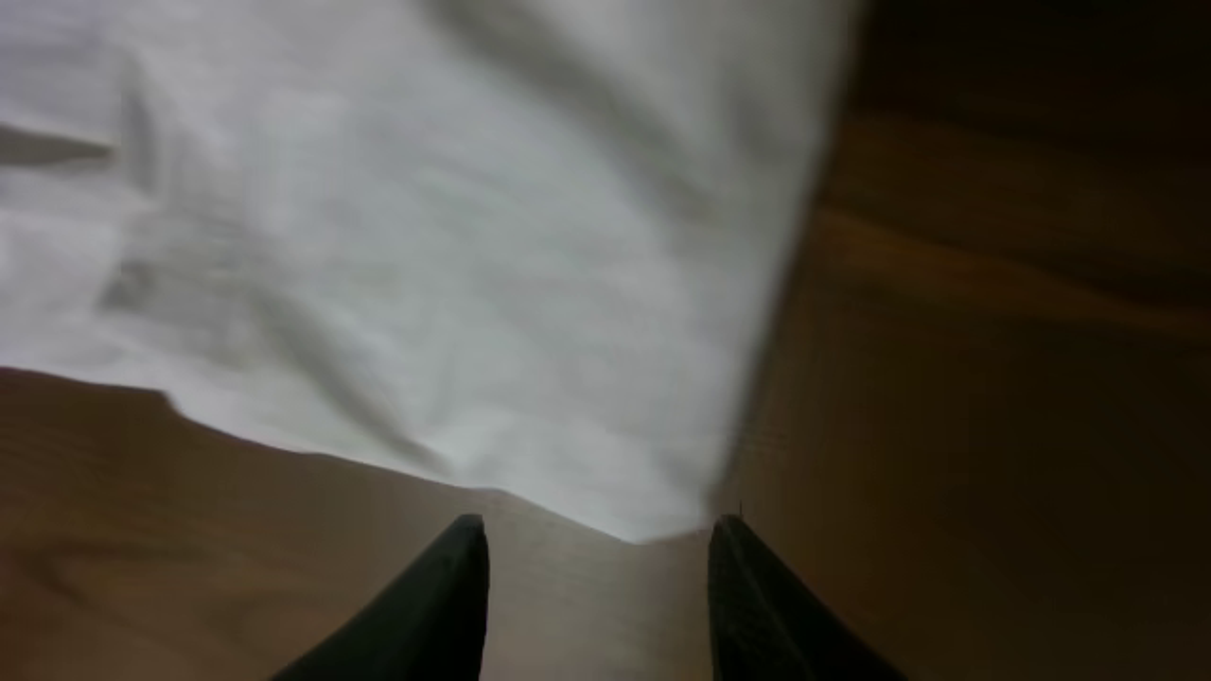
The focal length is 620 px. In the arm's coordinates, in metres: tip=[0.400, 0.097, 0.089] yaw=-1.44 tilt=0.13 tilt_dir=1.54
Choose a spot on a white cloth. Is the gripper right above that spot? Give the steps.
White cloth: pixel (422, 244)
Going straight down, the gripper lands at: (644, 321)
Gap right in the picture ≈ -0.068 m
Gap up in the picture ≈ 0.021 m
Picture right, in the arm's axes = (cos(yaw), sin(yaw)) = (cos(-1.44), sin(-1.44)) = (0.130, -0.991)
Picture up, in the arm's axes = (-sin(yaw), cos(yaw)) = (0.991, 0.130)
Move = gap right · picture right + gap up · picture up = -0.068 · (0.130, -0.991) + 0.021 · (0.991, 0.130) = (0.012, 0.070) m
New position = tip + move = (0.400, 0.097) + (0.012, 0.070) = (0.412, 0.167) m
Length of the move = √(0.012² + 0.070²) = 0.071 m
Lined up (within 0.02 m)? 0.071 ≥ 0.02, so no
